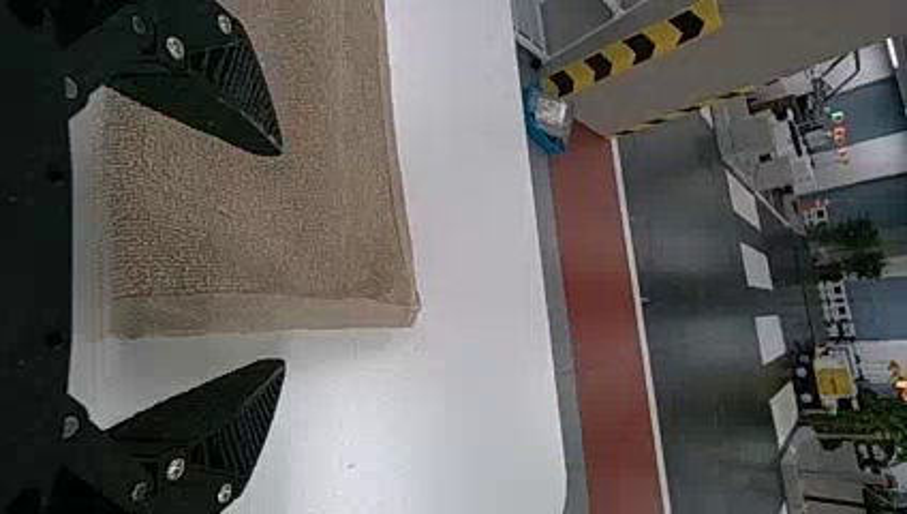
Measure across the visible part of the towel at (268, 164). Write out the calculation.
Physical size ≈ 15.9 cm
Opposite edges: (85, 173), (395, 159)
Size in the image = √((395 - 85)² + (173 - 159)²) = 310 px
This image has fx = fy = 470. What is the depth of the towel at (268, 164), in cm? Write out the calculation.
Distance from the camera = focal length · physical size / size in the image = 470 · 15.9 / 310 = 24.1 cm
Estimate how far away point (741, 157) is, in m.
5.966
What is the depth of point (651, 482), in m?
2.476
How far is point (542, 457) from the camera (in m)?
0.377
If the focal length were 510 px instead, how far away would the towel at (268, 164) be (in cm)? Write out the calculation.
Distance from the camera = focal length · physical size / size in the image = 510 · 15.9 / 310 = 26.2 cm
